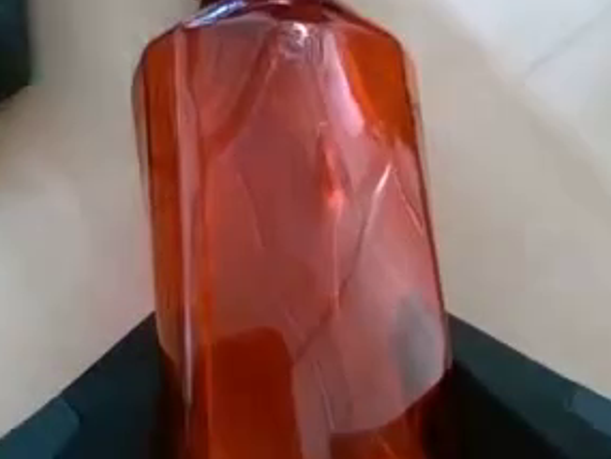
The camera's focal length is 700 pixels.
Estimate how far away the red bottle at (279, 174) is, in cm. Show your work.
Actual size ≈ 3.1 cm
Endpoints: (147, 186), (422, 163)
Size in the image = √((422 − 147)² + (186 − 163)²) = 276 px
Distance = focal length × actual size ÷ size in the image = 700 × 3.1 ÷ 276 = 7.9 cm
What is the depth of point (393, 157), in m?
0.076
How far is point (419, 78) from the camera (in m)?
0.116
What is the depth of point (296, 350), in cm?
6.9
